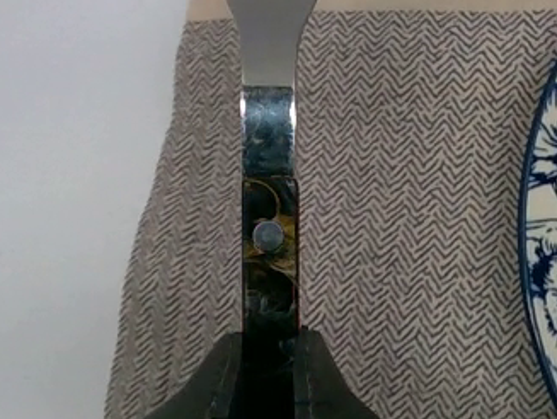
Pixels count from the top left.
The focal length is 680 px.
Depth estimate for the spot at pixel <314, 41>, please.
about 216 mm
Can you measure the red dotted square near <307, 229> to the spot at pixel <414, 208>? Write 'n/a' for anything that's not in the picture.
n/a
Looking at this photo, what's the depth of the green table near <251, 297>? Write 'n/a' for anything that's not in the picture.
n/a
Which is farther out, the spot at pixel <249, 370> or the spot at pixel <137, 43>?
the spot at pixel <137, 43>
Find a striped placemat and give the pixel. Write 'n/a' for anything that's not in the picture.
<431, 227>
